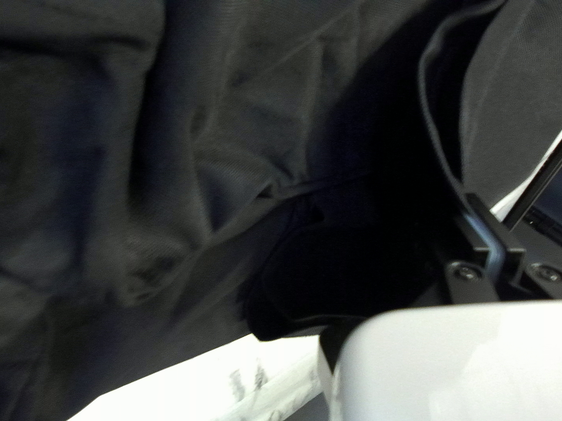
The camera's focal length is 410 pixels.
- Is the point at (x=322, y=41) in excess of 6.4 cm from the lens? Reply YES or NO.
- YES.
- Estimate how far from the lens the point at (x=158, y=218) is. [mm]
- Approximately 116 mm.
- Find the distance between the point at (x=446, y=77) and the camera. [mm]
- Approximately 159 mm.
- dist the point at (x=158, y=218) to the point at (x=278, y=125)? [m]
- Approximately 0.054 m.
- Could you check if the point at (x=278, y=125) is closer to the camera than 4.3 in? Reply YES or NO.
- NO.
